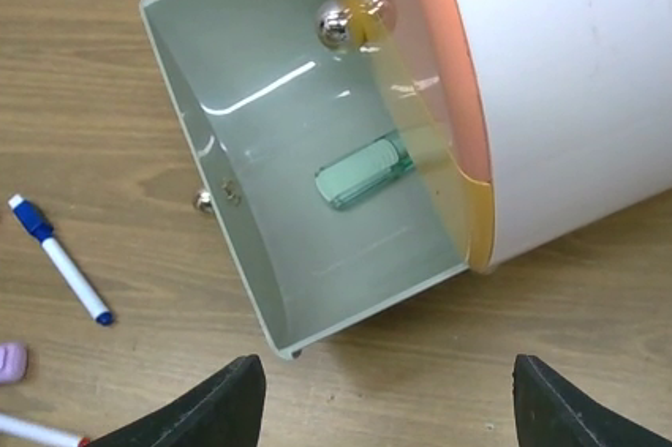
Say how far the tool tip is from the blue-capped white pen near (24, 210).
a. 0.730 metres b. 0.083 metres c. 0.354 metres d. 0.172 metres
c
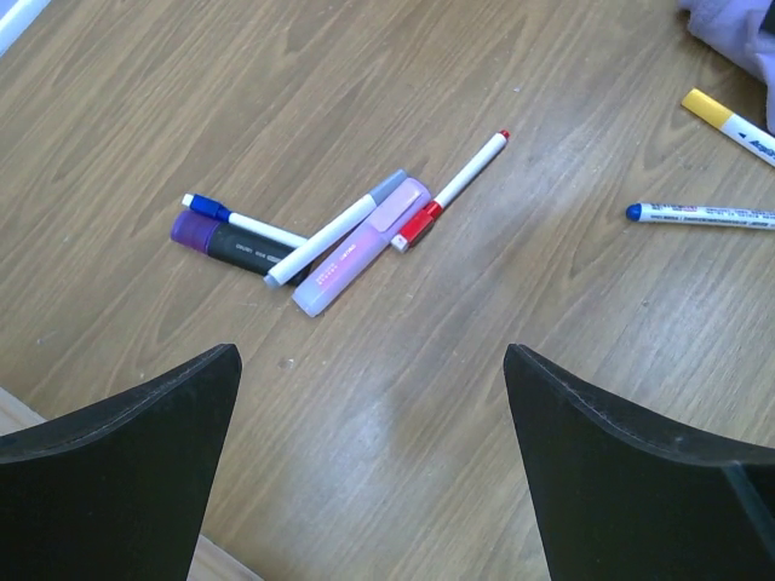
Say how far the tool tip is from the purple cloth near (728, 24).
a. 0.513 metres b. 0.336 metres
b
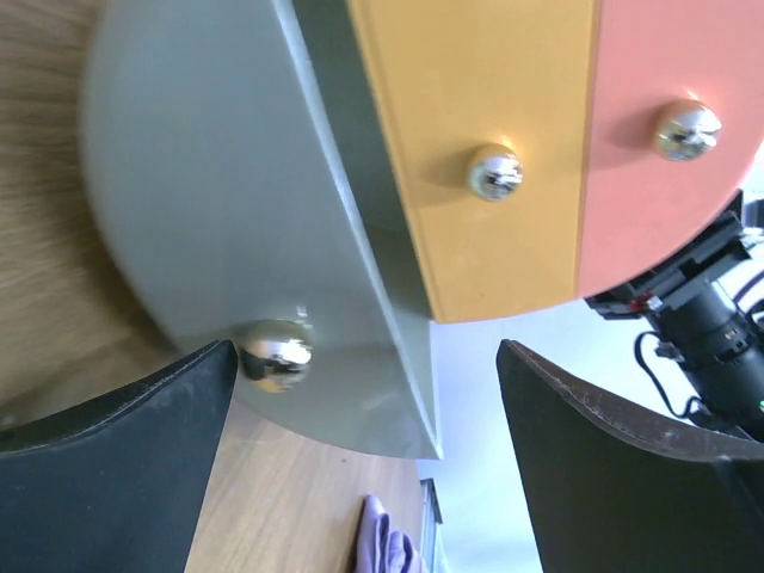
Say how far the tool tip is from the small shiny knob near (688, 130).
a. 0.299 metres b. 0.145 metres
b
